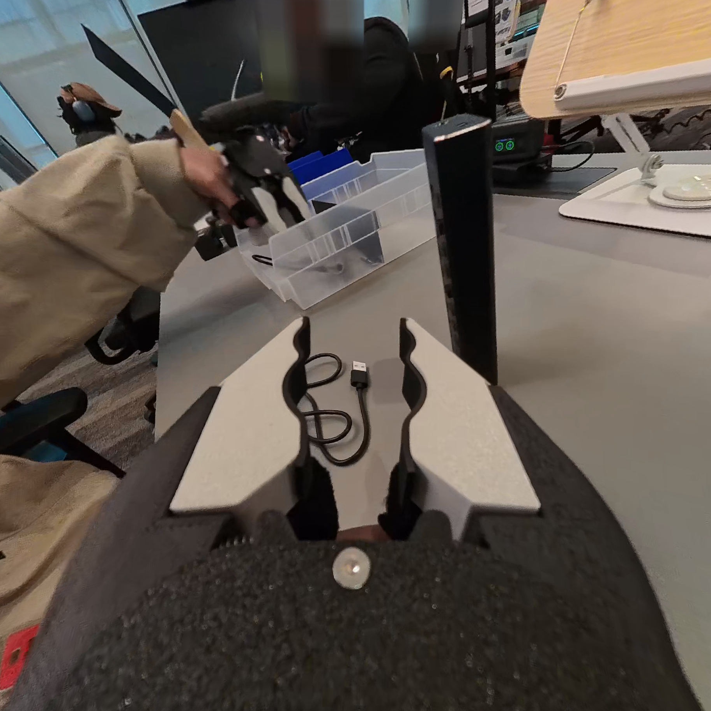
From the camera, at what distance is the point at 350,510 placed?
0.643 feet

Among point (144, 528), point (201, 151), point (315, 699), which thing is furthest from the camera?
point (201, 151)

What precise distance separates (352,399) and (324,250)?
0.202 metres

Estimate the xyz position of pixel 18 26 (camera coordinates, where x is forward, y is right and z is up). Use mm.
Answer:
(3221, -3460, 3385)

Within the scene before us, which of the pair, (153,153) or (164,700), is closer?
(164,700)

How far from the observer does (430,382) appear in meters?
0.095

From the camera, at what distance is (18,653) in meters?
0.203

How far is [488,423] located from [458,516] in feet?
0.084

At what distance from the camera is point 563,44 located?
1.040 feet

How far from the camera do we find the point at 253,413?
8.4cm

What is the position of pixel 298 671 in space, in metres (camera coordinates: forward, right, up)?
(0.040, -0.007, -0.040)

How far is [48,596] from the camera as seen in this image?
0.780 ft

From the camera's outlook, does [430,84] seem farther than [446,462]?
Yes

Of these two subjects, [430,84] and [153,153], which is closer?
[153,153]

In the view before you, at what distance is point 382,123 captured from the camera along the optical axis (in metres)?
1.055

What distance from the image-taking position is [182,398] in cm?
34.2

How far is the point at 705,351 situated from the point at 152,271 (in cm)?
52.5

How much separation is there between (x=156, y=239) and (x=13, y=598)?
35.0cm

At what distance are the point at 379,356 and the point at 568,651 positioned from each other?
10.19 inches

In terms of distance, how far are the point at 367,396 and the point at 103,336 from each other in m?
1.404

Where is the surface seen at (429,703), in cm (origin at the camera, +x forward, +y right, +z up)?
(3.8, 0.9, -4.2)

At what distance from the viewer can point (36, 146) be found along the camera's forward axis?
3.664 m

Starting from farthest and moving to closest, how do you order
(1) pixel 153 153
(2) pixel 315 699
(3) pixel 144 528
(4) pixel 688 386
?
(1) pixel 153 153, (4) pixel 688 386, (3) pixel 144 528, (2) pixel 315 699
